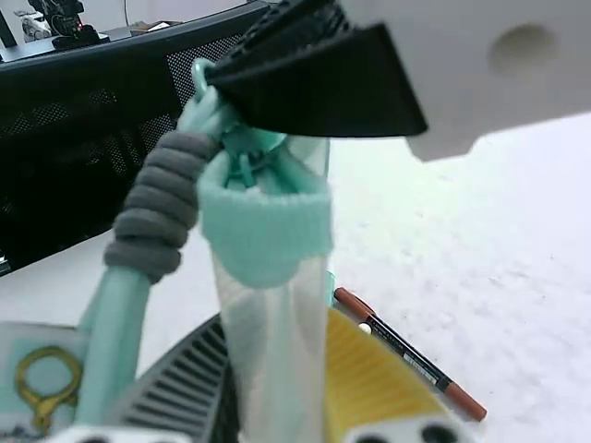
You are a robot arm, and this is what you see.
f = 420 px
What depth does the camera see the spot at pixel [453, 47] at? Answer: 7.9cm
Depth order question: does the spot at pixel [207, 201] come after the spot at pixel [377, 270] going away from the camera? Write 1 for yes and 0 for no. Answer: 0
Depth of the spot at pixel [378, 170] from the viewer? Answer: 51.5cm
